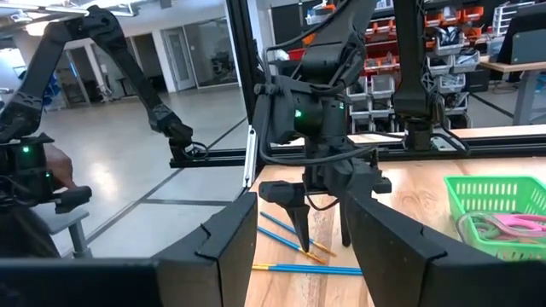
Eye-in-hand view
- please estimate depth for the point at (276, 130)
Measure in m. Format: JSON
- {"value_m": 0.311}
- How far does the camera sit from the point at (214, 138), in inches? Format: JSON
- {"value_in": 129.2}
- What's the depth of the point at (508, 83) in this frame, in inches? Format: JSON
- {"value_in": 165.4}
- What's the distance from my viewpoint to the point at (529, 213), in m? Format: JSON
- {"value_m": 0.377}
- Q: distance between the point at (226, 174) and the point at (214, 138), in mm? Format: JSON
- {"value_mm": 751}
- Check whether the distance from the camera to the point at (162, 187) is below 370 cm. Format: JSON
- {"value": true}
